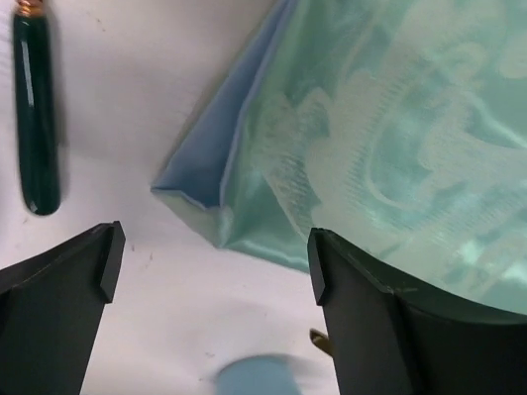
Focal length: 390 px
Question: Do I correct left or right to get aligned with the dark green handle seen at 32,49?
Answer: Easy: left.

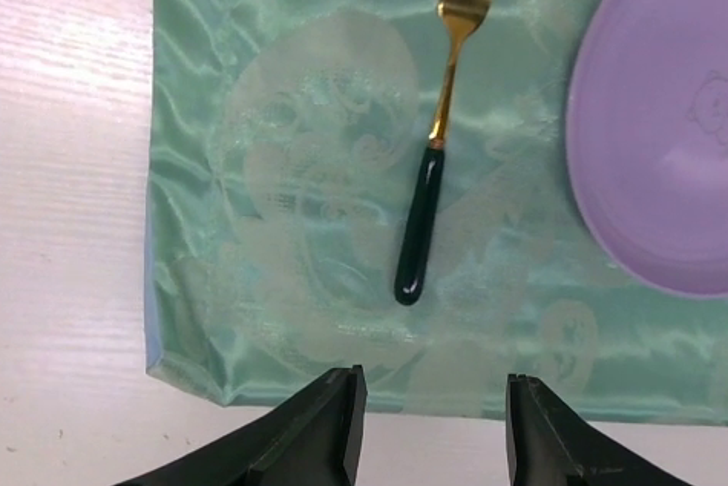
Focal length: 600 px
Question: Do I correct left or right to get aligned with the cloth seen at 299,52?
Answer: Easy: left.

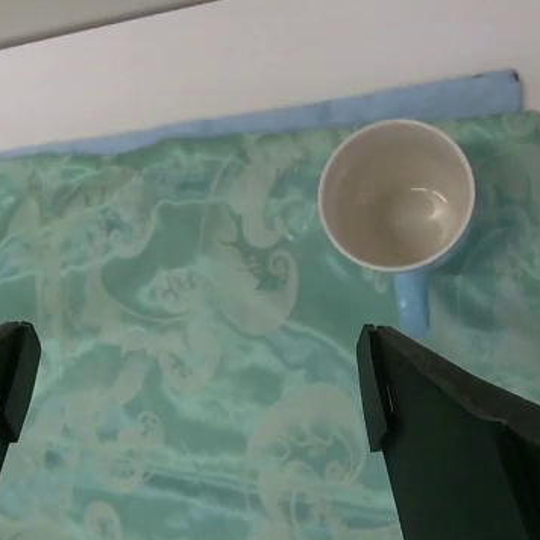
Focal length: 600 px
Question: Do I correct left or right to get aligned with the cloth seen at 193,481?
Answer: Easy: left.

